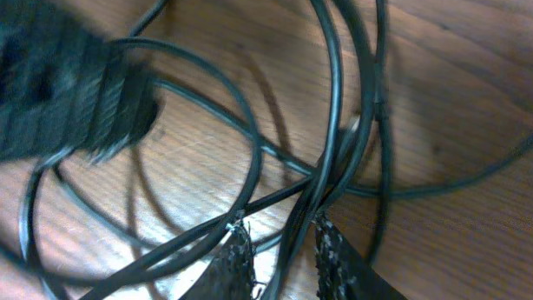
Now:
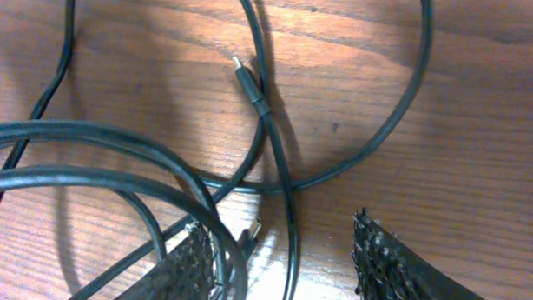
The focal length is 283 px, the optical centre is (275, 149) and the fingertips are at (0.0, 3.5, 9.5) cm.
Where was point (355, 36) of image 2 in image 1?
[481, 66]
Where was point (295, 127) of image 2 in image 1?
[396, 138]
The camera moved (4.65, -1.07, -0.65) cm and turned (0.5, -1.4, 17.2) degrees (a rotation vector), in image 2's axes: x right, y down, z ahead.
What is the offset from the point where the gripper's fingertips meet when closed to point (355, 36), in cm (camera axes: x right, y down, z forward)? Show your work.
Same point in image 1: (481, 66)
Lens distortion: small
Corrected for the turn = (481, 66) rotated by (-0.5, 1.4, -17.2) degrees = (457, 8)
Parallax in x = 457 - 355 = 102 px
Pixels from centre = 457 - 275 = 182 px
Depth = (focal length · move right - pixels from centre · move ahead) / parallax = (283 · 4.65 - 182 · (-0.65)) / 102 = (1315.95 - (-118.3)) / 102 = 1434.25 / 102 = 14.1 cm
Right of the camera = (x - centre x) · depth / focal length = (355 - 275) · 14.1 / 283 = 4.0 cm
Down from the camera = (y - centre y) · depth / focal length = (36 - 149) · 14.1 / 283 = -5.6 cm
Offset = (right, down, depth) - fingertips = (4.0, -5.6, 14.1) - (0.0, 3.5, 9.5) = (4.0, -9.1, 4.6) cm
Between the fingers? no
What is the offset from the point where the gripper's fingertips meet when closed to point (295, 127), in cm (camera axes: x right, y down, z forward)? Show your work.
Same point in image 1: (396, 138)
Lens distortion: small
Corrected for the turn = (396, 138) rotated by (-0.5, 1.4, -17.2) degrees = (396, 104)
Parallax in x = 396 - 295 = 101 px
Pixels from centre = 396 - 275 = 121 px
Depth = (focal length · move right - pixels from centre · move ahead) / parallax = (283 · 4.65 - 121 · (-0.65)) / 101 = (1315.95 - (-78.65)) / 101 = 1394.6 / 101 = 13.8 cm
Right of the camera = (x - centre x) · depth / focal length = (295 - 275) · 13.8 / 283 = 1.0 cm
Down from the camera = (y - centre y) · depth / focal length = (127 - 149) · 13.8 / 283 = -1.1 cm
Offset = (right, down, depth) - fingertips = (1.0, -1.1, 13.8) - (0.0, 3.5, 9.5) = (1.0, -4.6, 4.3) cm
Between the fingers? no
